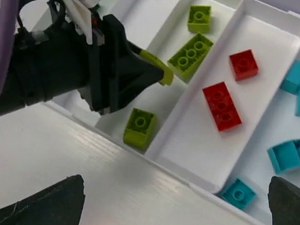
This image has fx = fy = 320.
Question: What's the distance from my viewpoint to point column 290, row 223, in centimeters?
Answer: 10.9 centimeters

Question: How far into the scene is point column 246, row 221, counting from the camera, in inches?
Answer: 14.9 inches

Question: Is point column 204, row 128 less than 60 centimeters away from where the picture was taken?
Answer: Yep

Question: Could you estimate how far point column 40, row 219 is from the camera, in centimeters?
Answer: 10.9 centimeters

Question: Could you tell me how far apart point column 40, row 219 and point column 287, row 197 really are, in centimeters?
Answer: 8.8 centimeters

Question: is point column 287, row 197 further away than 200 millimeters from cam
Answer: Nope

